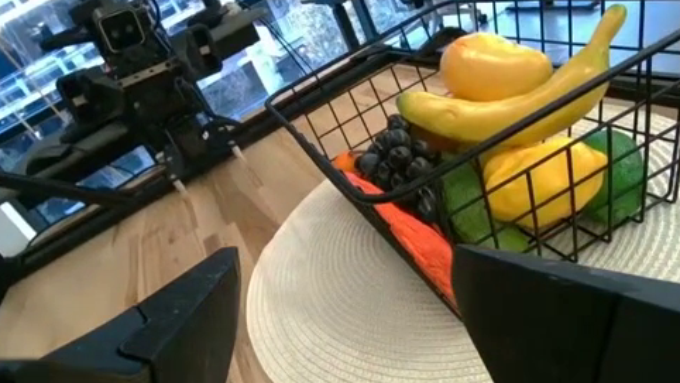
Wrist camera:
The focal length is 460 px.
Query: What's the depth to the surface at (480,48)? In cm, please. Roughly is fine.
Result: 39
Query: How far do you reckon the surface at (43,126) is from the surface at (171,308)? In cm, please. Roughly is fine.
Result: 383
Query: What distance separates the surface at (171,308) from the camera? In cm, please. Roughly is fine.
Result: 7
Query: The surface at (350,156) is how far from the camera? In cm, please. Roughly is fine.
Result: 47
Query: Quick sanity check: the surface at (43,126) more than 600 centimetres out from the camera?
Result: nope
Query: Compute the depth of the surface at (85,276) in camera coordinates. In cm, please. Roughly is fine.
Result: 60
